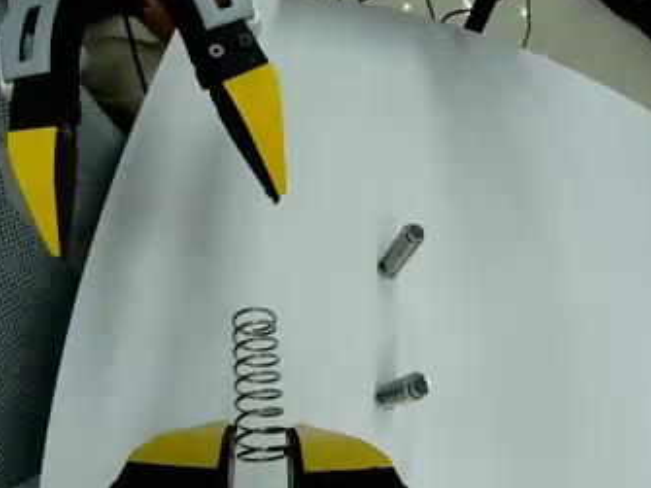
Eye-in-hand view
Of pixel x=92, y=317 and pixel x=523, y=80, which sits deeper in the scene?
Pixel x=523, y=80
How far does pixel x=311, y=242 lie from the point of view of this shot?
0.303 m
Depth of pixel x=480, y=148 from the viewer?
0.387 m
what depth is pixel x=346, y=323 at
0.280 m
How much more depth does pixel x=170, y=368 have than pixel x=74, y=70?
0.105 m
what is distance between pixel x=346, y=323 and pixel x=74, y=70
0.224 m
